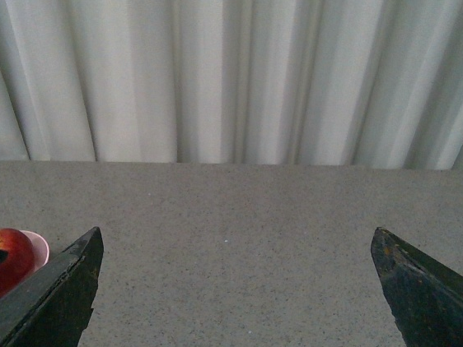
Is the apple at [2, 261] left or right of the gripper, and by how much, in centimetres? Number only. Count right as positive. -23.2
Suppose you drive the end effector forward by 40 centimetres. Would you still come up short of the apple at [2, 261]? no
